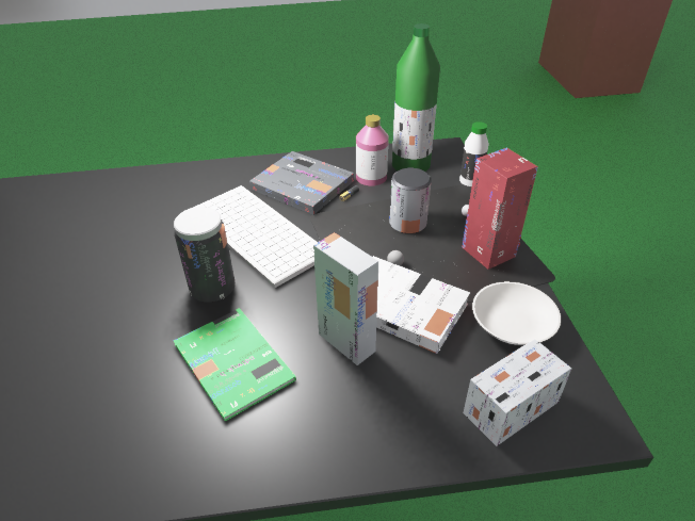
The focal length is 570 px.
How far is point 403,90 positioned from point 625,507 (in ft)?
4.28

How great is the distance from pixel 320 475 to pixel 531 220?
6.888 ft

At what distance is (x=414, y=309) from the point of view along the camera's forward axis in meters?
0.93

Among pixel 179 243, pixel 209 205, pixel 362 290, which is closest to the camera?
pixel 362 290

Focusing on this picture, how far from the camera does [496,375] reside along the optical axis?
2.522 feet

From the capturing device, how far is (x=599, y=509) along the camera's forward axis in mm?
1604

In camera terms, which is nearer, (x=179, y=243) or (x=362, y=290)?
(x=362, y=290)

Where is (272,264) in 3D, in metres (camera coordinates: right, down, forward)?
(-0.137, 0.008, 1.031)

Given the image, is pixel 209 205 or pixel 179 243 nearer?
pixel 179 243

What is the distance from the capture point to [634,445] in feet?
2.55

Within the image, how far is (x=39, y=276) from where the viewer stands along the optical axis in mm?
1039

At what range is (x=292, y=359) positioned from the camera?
89.0 cm

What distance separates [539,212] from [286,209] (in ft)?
5.81

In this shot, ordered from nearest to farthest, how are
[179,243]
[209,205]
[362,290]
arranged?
[362,290]
[179,243]
[209,205]

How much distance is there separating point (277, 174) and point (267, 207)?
11.1 centimetres

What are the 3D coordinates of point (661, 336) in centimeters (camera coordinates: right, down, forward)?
(112.3, 27.1, 207.9)

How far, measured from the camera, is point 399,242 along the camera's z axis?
1.10m

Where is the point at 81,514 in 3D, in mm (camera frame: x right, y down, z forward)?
(-336, 320, 705)

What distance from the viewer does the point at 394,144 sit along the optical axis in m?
1.27

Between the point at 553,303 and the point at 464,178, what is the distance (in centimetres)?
40.0

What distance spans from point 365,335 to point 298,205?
0.42 metres

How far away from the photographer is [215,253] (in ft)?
3.01
